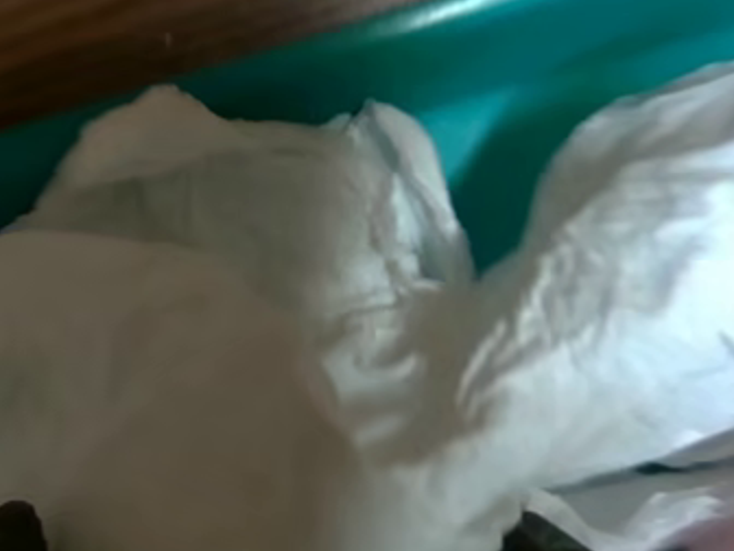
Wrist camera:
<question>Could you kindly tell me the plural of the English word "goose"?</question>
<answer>Geese</answer>
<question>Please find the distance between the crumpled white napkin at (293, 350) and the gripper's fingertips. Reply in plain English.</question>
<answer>Straight-line range from the fingertips to the crumpled white napkin at (293, 350): 0.026 m.</answer>
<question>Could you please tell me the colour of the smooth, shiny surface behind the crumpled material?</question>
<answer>Teal green</answer>
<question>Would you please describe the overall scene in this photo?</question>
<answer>This is a blurry close-up of crumpled, thin, pale material that looks like tissue or napkins. Behind it is a smooth, shiny surface with a brown, wood-like area in the top left corner. Small dark shapes are visible along the bottom edge.</answer>
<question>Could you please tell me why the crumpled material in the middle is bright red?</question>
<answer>It isn't red; it's whitish.</answer>
